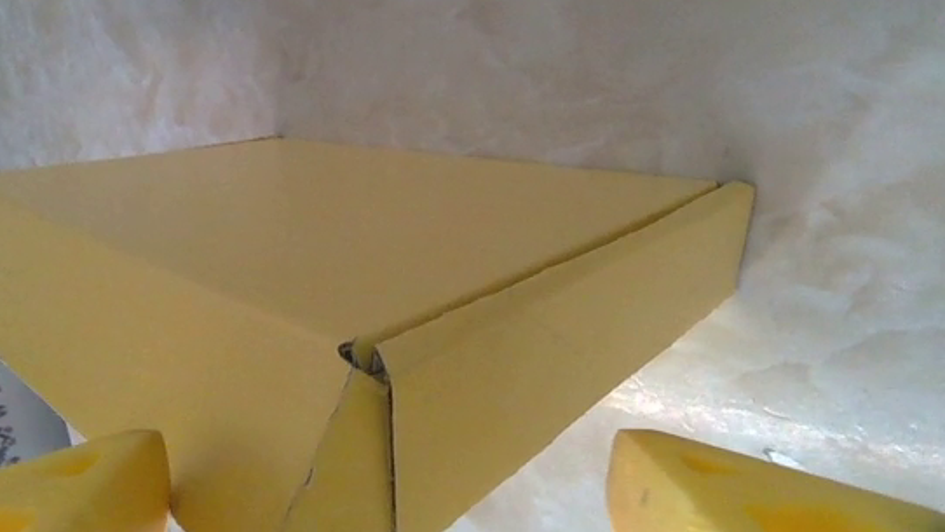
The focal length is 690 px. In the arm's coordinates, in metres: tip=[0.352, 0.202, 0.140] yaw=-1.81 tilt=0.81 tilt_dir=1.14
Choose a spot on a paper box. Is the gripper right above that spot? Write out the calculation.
Paper box: at (354, 332)
Spot straight below the gripper: (392, 463)
Gap right in the image ≈ -0.006 m
Gap up in the image ≈ 0.019 m
Image right, in the arm's axes = (cos(yaw), sin(yaw)) = (cos(-1.81), sin(-1.81)) = (-0.237, -0.972)
Image up, in the arm's axes = (-sin(yaw), cos(yaw)) = (0.972, -0.237)
Move = gap right × image right + gap up × image up = -0.006 × (-0.237, -0.972) + 0.019 × (0.972, -0.237) = (0.020, 0.001) m
New position = tip + move = (0.352, 0.202) + (0.020, 0.001) = (0.372, 0.203) m
Distance to move = √(0.020² + 0.001²) = 0.02002 m
Lined up (within 0.02 m)? 0.02002 ≥ 0.02, so no
